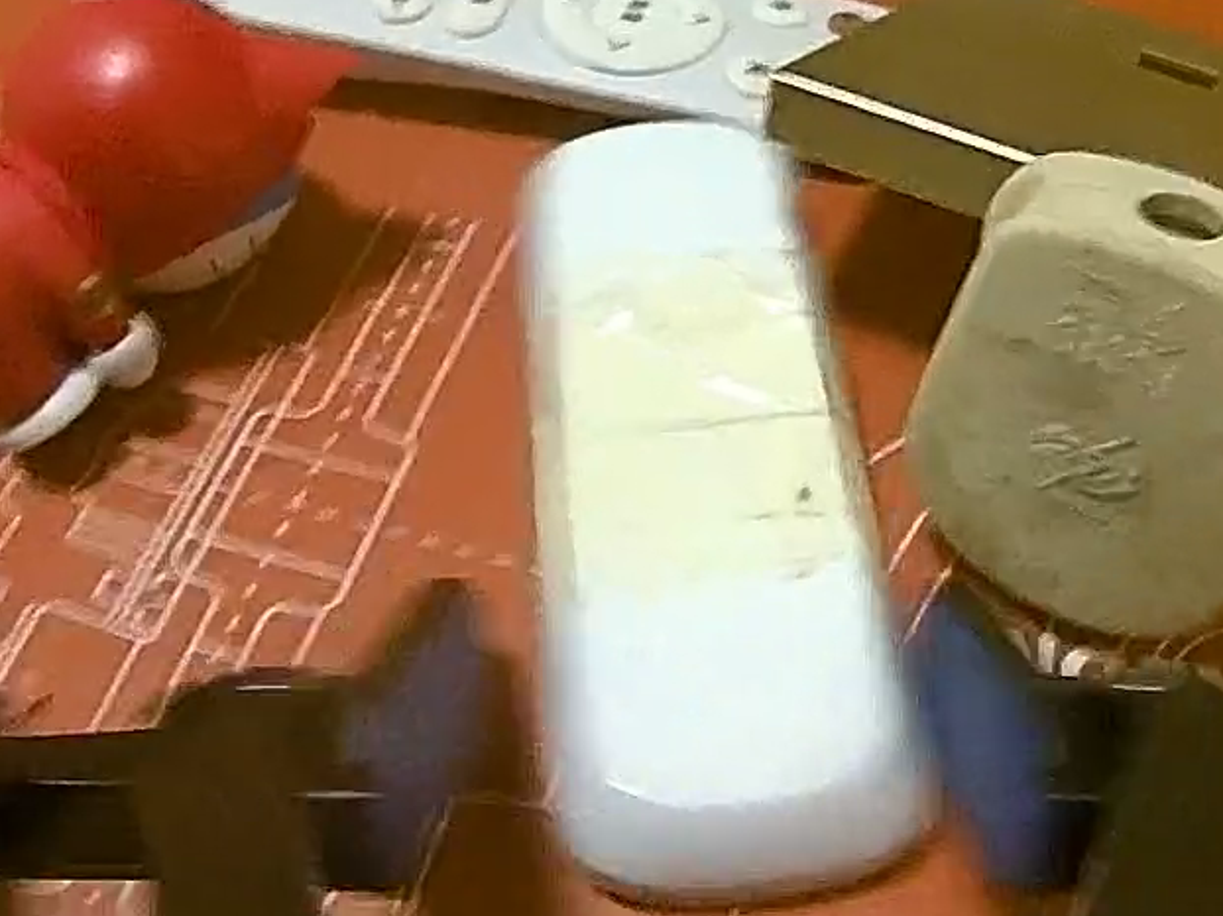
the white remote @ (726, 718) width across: 3.7 centimeters.
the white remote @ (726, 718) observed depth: 14.5 centimeters.
